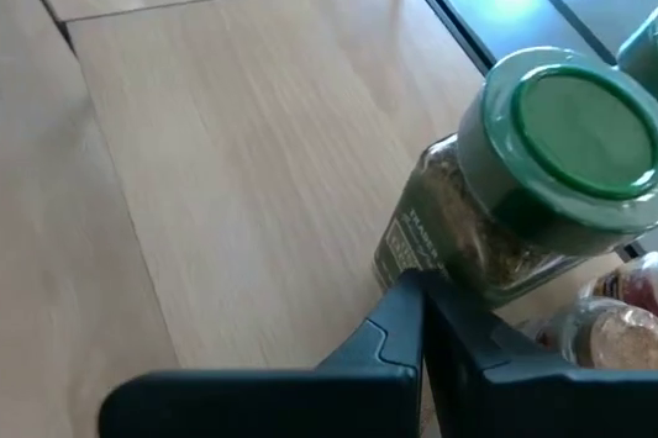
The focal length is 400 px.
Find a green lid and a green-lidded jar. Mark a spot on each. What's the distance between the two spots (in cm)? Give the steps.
Green lid: pixel (589, 136), depth ≈ 8.0 cm
Green-lidded jar: pixel (556, 178), depth ≈ 7.5 cm
Offset in the image plane ≈ 1.3 cm
Depth offset = 8.0 - 7.5 = 0.5 cm
Straight-line distance = √(offset in the image plane² + depth offset²) = √(1.3² + 0.5²) = 1.4 cm
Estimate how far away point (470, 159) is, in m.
0.084
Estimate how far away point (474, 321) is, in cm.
7.4
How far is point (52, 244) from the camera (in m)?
0.191
